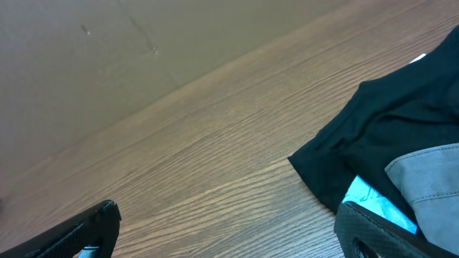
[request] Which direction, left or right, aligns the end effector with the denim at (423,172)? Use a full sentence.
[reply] In the photo, the denim at (423,172) is found to the right of the gripper.
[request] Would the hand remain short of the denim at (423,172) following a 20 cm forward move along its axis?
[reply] No.
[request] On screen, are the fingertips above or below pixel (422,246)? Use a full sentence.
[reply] In the picture, the fingertips are above pixel (422,246).
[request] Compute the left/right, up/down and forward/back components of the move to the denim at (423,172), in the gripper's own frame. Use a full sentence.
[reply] The fingertips will meet the denim at (423,172) after a gripper-frame move of 15.2 cm right, 3.5 cm down and 7.8 cm forward.
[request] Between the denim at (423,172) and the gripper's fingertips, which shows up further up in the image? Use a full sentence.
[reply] In the image, the denim at (423,172) appears further up.
